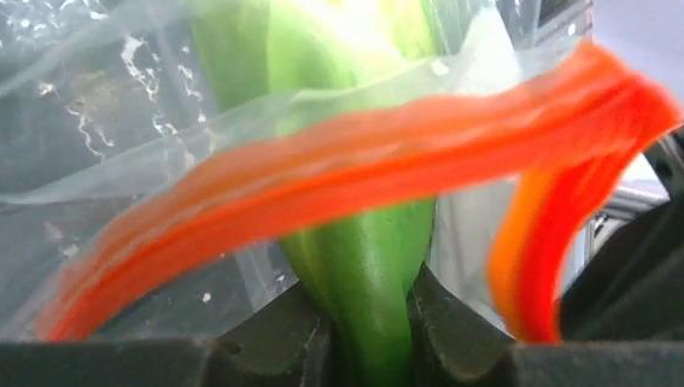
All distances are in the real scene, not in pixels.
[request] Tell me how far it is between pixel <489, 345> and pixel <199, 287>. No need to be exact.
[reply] 30 centimeters.
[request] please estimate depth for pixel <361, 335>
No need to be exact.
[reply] 10 centimeters.
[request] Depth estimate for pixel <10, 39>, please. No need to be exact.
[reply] 24 centimeters.
